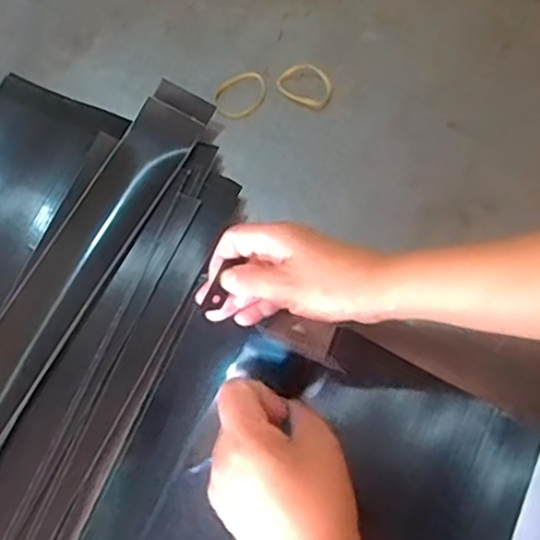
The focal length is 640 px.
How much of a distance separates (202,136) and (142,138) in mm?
53

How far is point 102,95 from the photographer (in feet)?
1.889

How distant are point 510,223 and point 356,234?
0.124m

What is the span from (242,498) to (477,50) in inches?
17.61

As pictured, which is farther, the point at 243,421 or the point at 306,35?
the point at 306,35

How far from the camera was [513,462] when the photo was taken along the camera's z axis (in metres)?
0.664

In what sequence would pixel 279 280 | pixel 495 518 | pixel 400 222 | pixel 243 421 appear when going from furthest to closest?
pixel 495 518 → pixel 400 222 → pixel 279 280 → pixel 243 421

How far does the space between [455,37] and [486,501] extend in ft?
1.456

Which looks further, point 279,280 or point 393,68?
point 393,68

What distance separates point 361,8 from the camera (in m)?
0.604

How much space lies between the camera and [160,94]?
0.540 metres

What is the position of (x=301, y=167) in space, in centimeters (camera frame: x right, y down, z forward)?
(2.7, -9.1, 55.8)

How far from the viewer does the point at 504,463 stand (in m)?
0.666

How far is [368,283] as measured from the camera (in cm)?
42.3

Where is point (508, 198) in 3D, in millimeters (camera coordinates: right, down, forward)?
(198, -62, 547)

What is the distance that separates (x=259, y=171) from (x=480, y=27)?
0.841ft

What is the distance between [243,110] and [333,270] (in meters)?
0.214

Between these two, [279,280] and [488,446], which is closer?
[279,280]

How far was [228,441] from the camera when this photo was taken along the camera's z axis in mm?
389

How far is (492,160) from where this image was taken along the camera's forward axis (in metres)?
0.562

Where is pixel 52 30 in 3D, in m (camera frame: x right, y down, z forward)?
(-0.215, -0.236, 0.596)

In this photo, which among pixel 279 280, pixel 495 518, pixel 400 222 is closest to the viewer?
pixel 279 280

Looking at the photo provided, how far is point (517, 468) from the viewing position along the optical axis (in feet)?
2.179
